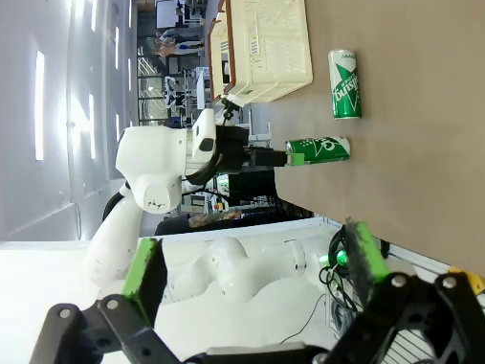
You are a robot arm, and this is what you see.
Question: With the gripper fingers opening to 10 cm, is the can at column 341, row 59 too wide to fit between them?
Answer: no

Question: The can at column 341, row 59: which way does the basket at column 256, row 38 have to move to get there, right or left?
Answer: right

